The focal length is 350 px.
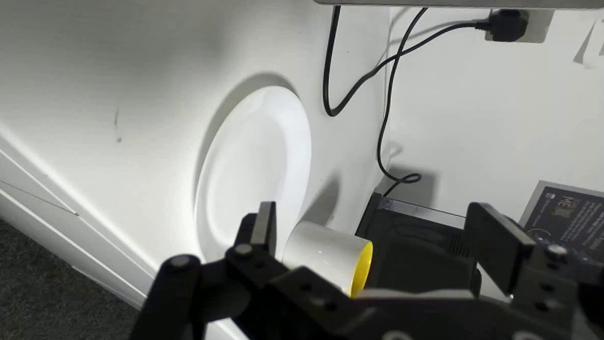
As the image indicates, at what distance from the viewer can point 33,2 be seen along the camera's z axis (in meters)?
0.154

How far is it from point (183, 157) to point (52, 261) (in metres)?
1.133

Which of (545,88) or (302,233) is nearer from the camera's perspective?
(302,233)

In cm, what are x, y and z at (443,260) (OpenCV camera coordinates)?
(27.3, 17.4, 67.2)

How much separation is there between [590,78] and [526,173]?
0.252 metres

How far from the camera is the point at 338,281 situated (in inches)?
15.99

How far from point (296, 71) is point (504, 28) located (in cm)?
39.0

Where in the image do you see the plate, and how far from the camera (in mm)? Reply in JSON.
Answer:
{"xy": [249, 161], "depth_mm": 328}

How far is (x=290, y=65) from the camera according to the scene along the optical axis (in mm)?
357

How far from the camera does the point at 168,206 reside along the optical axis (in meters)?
0.253

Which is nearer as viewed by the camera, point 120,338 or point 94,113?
point 94,113

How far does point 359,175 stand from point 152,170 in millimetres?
489

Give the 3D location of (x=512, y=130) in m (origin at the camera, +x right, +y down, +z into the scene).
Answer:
(0.423, -0.079, 0.700)

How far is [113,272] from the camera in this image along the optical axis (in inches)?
19.92

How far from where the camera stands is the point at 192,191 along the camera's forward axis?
0.271 metres

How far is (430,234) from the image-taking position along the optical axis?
714mm

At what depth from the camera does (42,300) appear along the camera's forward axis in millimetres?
1094

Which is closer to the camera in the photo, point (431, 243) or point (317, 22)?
point (317, 22)
